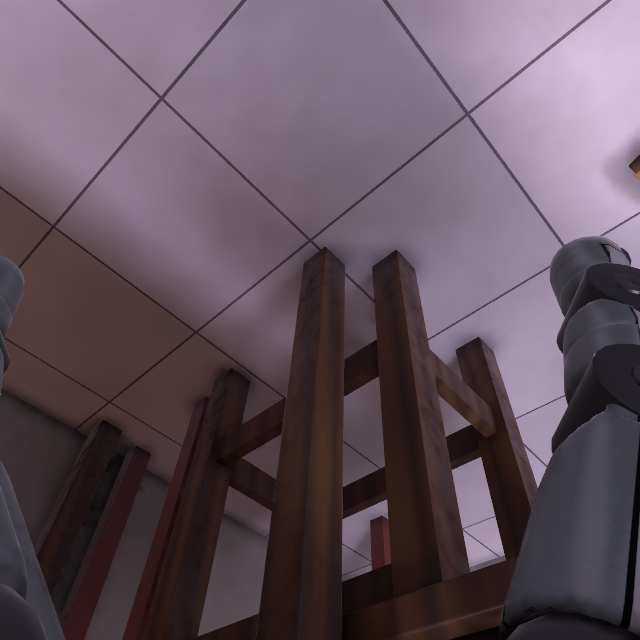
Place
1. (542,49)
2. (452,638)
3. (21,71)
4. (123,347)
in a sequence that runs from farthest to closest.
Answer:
(123,347), (21,71), (542,49), (452,638)

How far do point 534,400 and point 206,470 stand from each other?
0.64m

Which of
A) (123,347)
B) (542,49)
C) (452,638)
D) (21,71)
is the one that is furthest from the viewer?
(123,347)

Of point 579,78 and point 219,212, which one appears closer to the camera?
point 579,78

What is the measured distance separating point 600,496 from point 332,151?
2.343 ft

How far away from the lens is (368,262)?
84.0 centimetres

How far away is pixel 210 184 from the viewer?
30.22 inches

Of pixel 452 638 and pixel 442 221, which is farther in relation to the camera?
pixel 442 221

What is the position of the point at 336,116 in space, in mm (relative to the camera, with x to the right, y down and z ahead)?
(22, -275, 698)

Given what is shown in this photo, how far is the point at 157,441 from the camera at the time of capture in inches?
45.51

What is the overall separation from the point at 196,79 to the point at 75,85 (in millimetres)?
164

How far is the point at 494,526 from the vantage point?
1312 millimetres

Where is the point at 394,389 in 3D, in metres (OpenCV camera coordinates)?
(0.088, 0.082, 0.610)

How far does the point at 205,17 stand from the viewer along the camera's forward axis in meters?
0.63

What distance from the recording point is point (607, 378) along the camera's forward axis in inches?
3.20

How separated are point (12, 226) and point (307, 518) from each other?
0.69 meters

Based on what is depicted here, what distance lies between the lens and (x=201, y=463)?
843mm

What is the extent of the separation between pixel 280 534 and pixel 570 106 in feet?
2.08

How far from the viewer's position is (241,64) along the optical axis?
2.176 ft

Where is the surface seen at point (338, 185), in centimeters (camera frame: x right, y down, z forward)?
(2.7, -19.8, 76.0)

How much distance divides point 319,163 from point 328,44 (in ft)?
0.50

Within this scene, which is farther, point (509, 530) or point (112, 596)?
point (112, 596)

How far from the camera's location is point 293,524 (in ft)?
1.52
